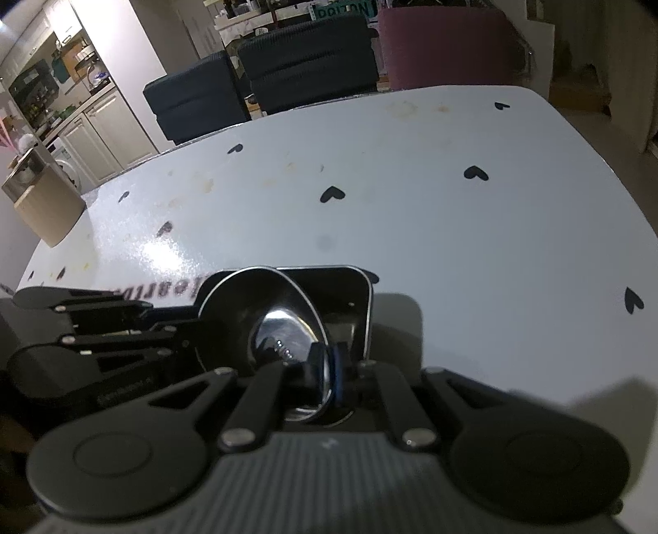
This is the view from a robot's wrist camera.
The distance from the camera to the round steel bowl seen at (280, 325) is 7 in.
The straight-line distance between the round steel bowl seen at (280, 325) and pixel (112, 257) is 13 in.
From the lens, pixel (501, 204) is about 10 in away.
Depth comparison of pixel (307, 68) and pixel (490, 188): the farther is pixel (307, 68).
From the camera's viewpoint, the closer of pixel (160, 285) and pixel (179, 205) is pixel (160, 285).
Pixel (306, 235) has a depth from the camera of 11 in.
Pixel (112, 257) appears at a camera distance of 14 in.
